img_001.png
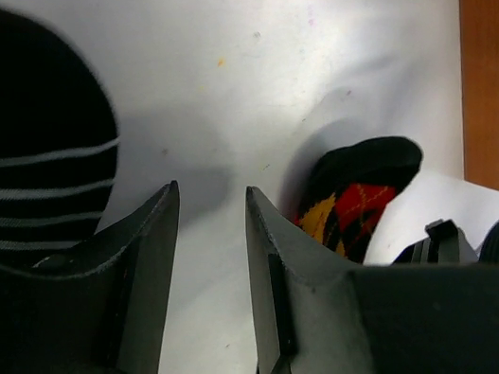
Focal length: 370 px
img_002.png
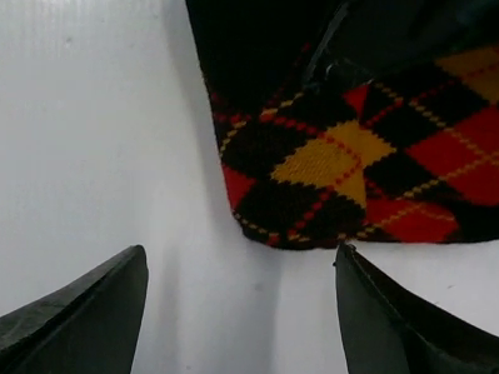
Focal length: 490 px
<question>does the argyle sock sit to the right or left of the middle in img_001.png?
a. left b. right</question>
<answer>b. right</answer>
